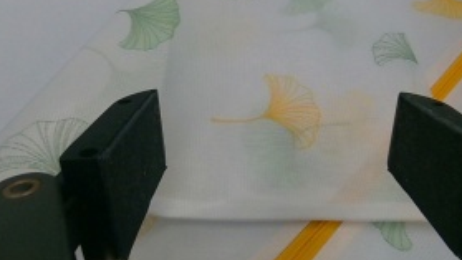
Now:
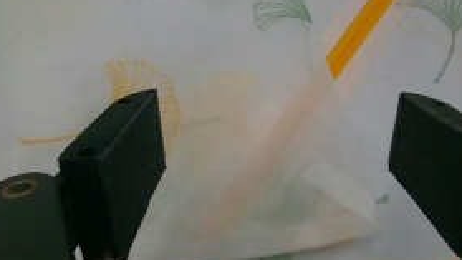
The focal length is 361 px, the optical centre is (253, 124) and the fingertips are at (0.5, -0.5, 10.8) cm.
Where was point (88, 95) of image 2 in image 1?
[254, 95]
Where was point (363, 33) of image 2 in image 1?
[459, 76]
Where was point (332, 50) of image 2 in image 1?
[434, 85]
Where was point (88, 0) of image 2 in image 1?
[251, 31]
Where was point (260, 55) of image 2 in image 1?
[378, 83]
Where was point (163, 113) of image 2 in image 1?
[306, 114]
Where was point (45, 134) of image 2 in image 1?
[227, 117]
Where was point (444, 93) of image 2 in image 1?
out of view
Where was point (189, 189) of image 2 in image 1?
[329, 169]
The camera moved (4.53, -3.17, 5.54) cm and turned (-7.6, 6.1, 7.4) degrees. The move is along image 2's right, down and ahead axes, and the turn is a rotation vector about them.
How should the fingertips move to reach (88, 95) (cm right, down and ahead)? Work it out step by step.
In image 1: (254, 95)
Lens distortion: small
With the camera's turn undone = (254, 95) rotated by (7.6, -6.1, -7.4) degrees = (208, 48)
Disparity in x = 208 - 88 = 120 px
Pixels from centre = 208 - 253 = -45 px
Depth = (focal length * move right - pixels from centre * move ahead) / disparity = (361 * 4.53 - (-45) * 5.54) / 120 = (1635.33 - (-249.3)) / 120 = 1884.63 / 120 = 15.7 cm
Right of the camera = (x - centre x) * depth / focal length = (88 - 253) * 15.7 / 361 = -7.2 cm
Down from the camera = (y - centre y) * depth / focal length = (95 - 124) * 15.7 / 361 = -1.3 cm
Offset = (right, down, depth) - fingertips = (-7.2, -1.3, 15.7) - (0.5, -0.5, 10.8) = (-7.7, -0.8, 4.9) cm
Would the fingertips close on that exact spot? no
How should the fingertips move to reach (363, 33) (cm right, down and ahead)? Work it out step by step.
In image 1: (459, 76)
Lens distortion: small
With the camera's turn undone = (459, 76) rotated by (7.6, -6.1, -7.4) degrees = (406, 7)
Disparity in x = 406 - 363 = 43 px
Pixels from centre = 406 - 253 = 153 px
Depth = (focal length * move right - pixels from centre * move ahead) / disparity = (361 * 4.53 - 153 * 5.54) / 43 = (1635.33 - 847.62) / 43 = 787.71 / 43 = 18.3 cm
Right of the camera = (x - centre x) * depth / focal length = (363 - 253) * 18.3 / 361 = 5.6 cm
Down from the camera = (y - centre y) * depth / focal length = (33 - 124) * 18.3 / 361 = -4.6 cm
Offset = (right, down, depth) - fingertips = (5.6, -4.6, 18.3) - (0.5, -0.5, 10.8) = (5.1, -4.1, 7.5) cm
Would the fingertips close on that exact spot? no
